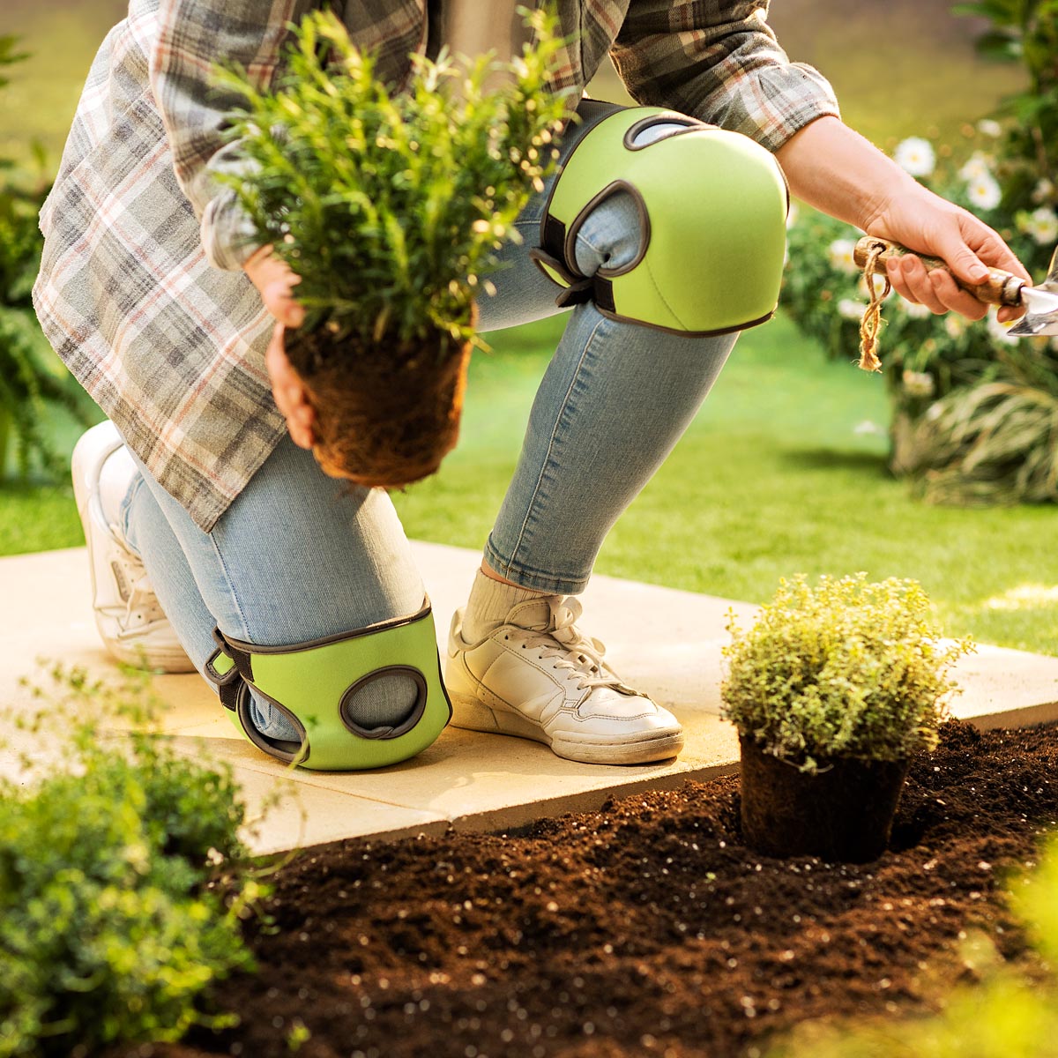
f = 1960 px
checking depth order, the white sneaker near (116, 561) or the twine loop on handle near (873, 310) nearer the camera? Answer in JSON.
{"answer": "twine loop on handle"}
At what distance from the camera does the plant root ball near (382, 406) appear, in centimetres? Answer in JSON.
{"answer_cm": 151.8}
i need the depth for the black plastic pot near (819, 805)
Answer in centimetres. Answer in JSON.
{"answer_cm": 168.1}
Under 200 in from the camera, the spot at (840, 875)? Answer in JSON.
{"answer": true}
